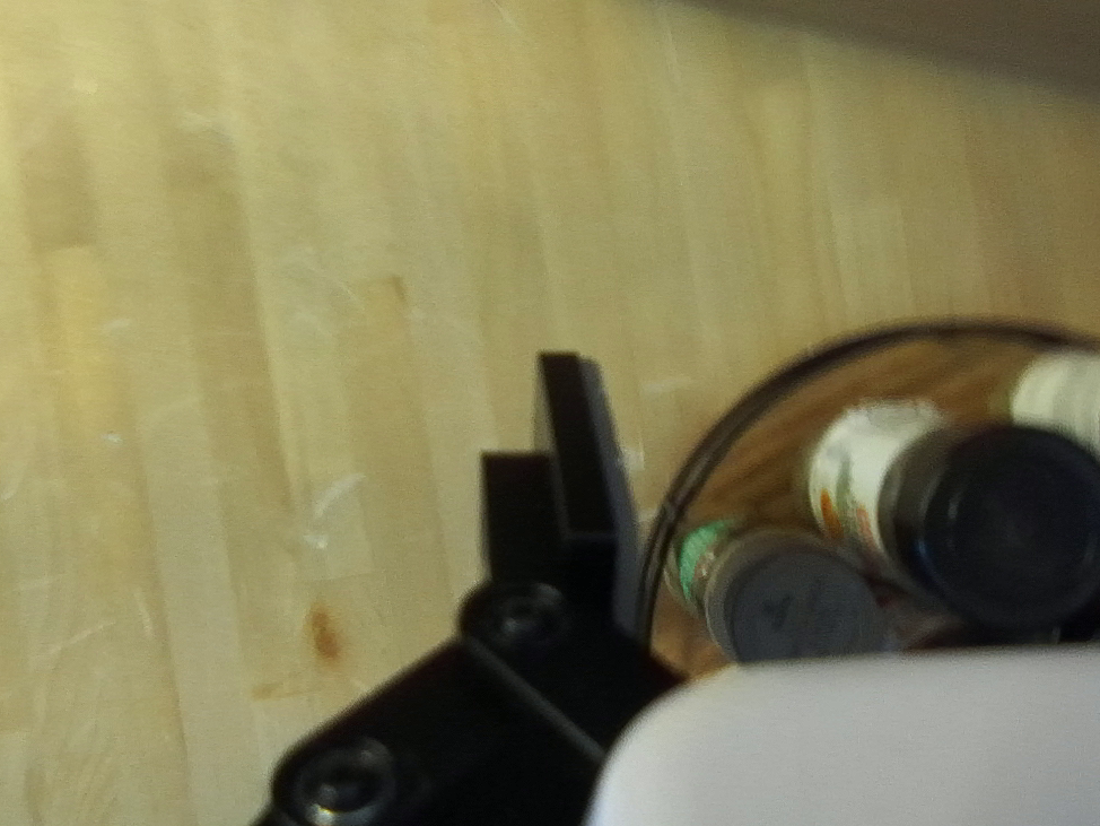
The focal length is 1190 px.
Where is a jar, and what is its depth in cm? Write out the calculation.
Position in the image: (966, 507)
Edges: (942, 606), (985, 422)
Size in pixels = √((985 − 942)² + (606 − 422)²) = 189 px
Actual size ≈ 4.9 cm
Distance from the camera = focal length × actual size ÷ size in pixels = 1190 × 4.9 ÷ 189 = 30.9 cm
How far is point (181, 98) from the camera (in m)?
0.461
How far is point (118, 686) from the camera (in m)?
0.466
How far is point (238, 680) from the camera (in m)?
0.465
